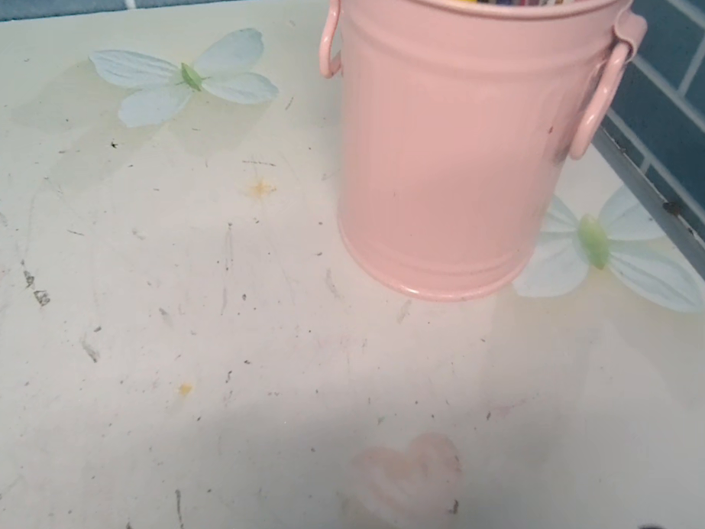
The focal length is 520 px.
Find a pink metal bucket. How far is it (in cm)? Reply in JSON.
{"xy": [480, 89], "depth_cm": 14.9}
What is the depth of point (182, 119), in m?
0.294
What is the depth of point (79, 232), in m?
0.239
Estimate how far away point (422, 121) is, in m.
0.164
